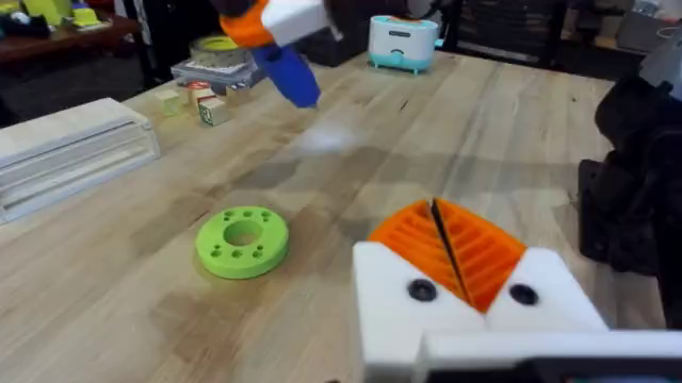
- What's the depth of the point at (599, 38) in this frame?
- approx. 180.8 cm
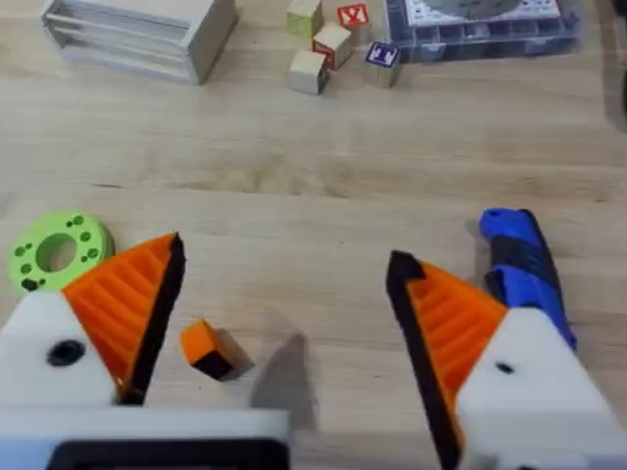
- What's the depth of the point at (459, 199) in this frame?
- approx. 44.4 cm
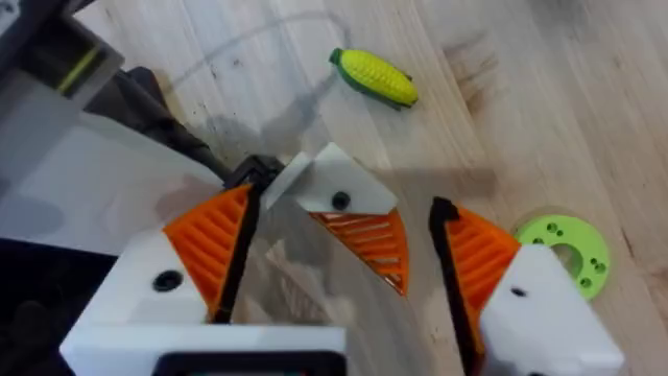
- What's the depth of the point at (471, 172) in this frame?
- approx. 38.3 cm
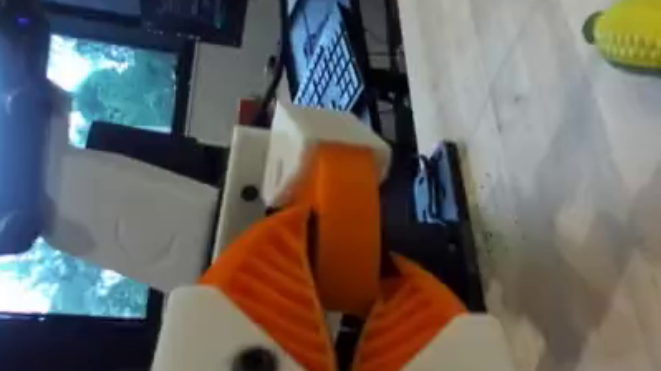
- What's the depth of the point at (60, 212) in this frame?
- approx. 30.4 cm
